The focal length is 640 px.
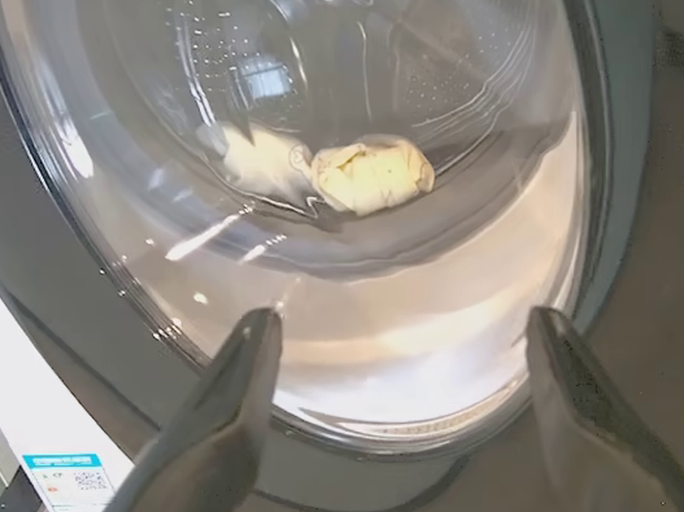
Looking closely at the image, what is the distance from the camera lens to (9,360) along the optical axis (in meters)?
0.513

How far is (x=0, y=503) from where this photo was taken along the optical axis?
645mm

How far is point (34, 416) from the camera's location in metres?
0.550

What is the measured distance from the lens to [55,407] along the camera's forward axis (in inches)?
21.41
